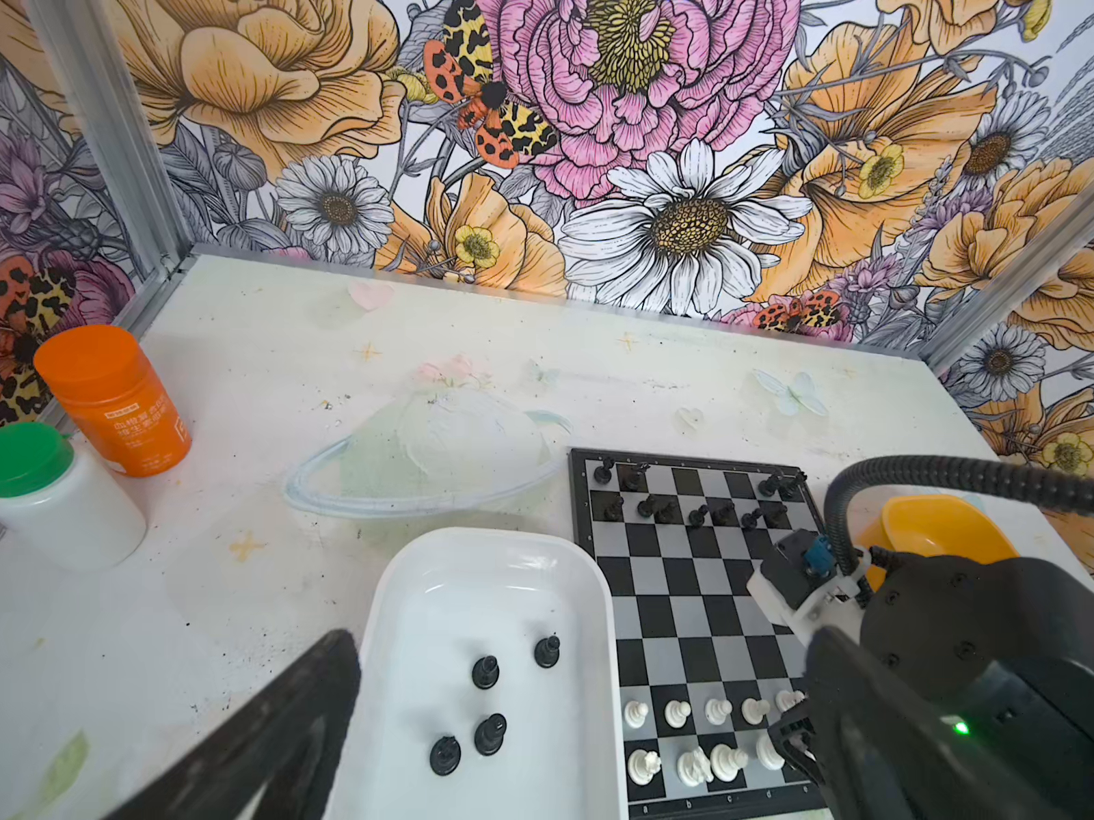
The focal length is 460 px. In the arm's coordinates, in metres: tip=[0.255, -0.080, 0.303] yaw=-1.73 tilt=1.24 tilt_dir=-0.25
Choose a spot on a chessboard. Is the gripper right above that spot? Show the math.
Chessboard: pixel (699, 647)
Going straight down, the gripper lands at: (467, 806)
Gap right in the image ≈ 0.174 m
Gap up in the image ≈ 0.095 m
Image right, in the arm's axes = (cos(yaw), sin(yaw)) = (cos(-1.73), sin(-1.73)) = (-0.159, -0.987)
Image up, in the arm's axes = (-sin(yaw), cos(yaw)) = (0.987, -0.159)
Move = gap right × image right + gap up × image up = 0.174 × (-0.159, -0.987) + 0.095 × (0.987, -0.159) = (0.066, -0.187) m
New position = tip + move = (0.255, -0.080) + (0.066, -0.187) = (0.321, -0.267) m
Length of the move = √(0.066² + (-0.187)²) = 0.198 m
Lined up (within 0.02 m)? 0.198 ≥ 0.02, so no
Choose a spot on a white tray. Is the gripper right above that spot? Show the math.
White tray: pixel (476, 593)
Going straight down, the gripper lands at: (467, 806)
Gap right in the image ≈ -0.014 m
Gap up in the image ≈ 0.125 m
Image right, in the arm's axes = (cos(yaw), sin(yaw)) = (cos(-1.73), sin(-1.73)) = (-0.159, -0.987)
Image up, in the arm's axes = (-sin(yaw), cos(yaw)) = (0.987, -0.159)
Move = gap right × image right + gap up × image up = -0.014 × (-0.159, -0.987) + 0.125 × (0.987, -0.159) = (0.126, -0.006) m
New position = tip + move = (0.255, -0.080) + (0.126, -0.006) = (0.381, -0.086) m
Length of the move = √(0.126² + (-0.006)²) = 0.126 m
Lined up (within 0.02 m)? 0.126 ≥ 0.02, so no
